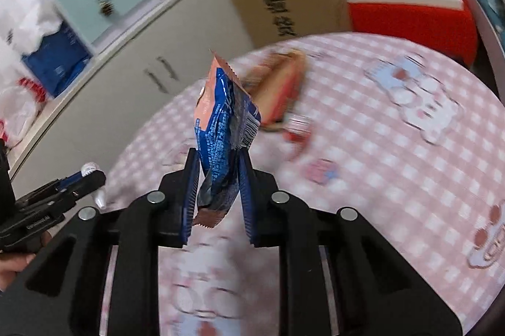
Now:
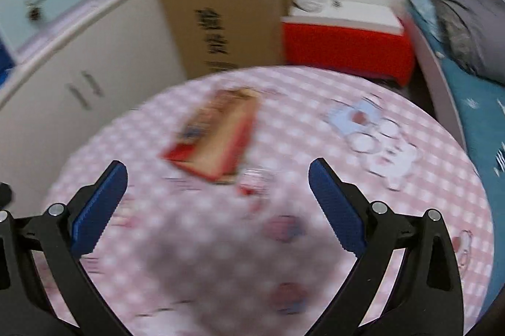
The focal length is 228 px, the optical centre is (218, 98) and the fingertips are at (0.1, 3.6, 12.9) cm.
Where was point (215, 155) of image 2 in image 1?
[265, 105]
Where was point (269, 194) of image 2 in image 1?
[311, 140]
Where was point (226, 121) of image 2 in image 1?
[276, 77]
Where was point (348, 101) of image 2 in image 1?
[391, 59]
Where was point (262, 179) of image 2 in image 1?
[305, 125]
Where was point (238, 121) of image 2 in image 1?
[287, 77]
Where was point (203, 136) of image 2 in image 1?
[256, 88]
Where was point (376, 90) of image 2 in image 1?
[419, 50]
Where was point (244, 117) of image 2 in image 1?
[293, 73]
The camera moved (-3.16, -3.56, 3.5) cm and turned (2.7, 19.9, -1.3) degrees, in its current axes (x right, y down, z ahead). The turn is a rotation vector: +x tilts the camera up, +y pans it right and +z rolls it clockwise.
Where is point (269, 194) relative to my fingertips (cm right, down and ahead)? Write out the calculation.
In image 1: (311, 140)
Lens distortion: too large to triangulate
Estimated depth ≈ 19.4 cm
Right of the camera ≈ 4.7 cm
Down from the camera ≈ 9.0 cm
Offset = (right, down, depth) − fingertips = (4.7, 9.0, 19.4) − (0.1, 3.6, 12.9) = (4.6, 5.4, 6.5) cm
Between the fingers? no
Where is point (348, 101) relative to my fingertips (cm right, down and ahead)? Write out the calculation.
In image 1: (391, 59)
Lens distortion: too large to triangulate
Estimated depth ≈ 24.9 cm
Right of the camera ≈ 16.2 cm
Down from the camera ≈ 0.3 cm
Offset = (right, down, depth) − fingertips = (16.2, 0.3, 24.9) − (0.1, 3.6, 12.9) = (16.1, -3.3, 12.0) cm
Between the fingers? no
